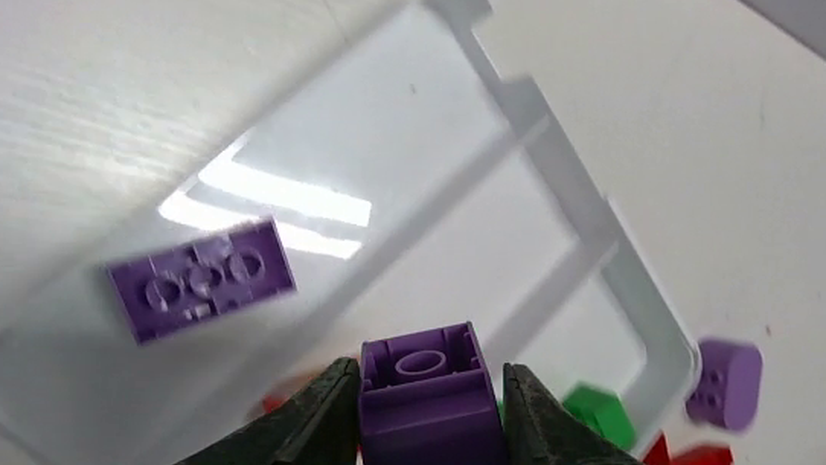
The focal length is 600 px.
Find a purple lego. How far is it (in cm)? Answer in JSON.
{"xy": [203, 279], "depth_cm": 23.2}
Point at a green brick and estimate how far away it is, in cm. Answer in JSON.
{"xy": [596, 406], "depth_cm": 34.0}
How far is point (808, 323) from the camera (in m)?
0.50
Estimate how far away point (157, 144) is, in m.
0.24
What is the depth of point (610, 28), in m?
0.35
